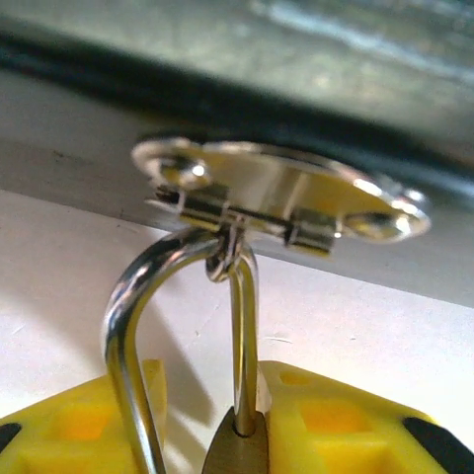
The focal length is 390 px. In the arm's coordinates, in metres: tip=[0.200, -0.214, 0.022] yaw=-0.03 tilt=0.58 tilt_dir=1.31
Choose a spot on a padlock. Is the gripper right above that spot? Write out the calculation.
Padlock: at (235, 450)
Going straight down, the gripper lands at: (204, 370)
Gap right in the image ≈ 0.002 m
Gap up in the image ≈ -0.009 m
Image right, in the arm's axes = (cos(yaw), sin(yaw)) = (cos(-0.03), sin(-0.03)) = (1.000, -0.030)
Image up, in the arm's axes = (-sin(yaw), cos(yaw)) = (0.030, 1.000)
Move = gap right · image right + gap up · image up = 0.002 · (1.000, -0.030) + (-0.009) · (0.030, 1.000) = (0.002, -0.009) m
Target = tip + move = (0.200, -0.214) + (0.002, -0.009) = (0.202, -0.223) m
Length of the move = √(0.002² + (-0.009)²) = 0.009 m
Lined up (within 0.02 m)? 0.009 < 0.02, so yes
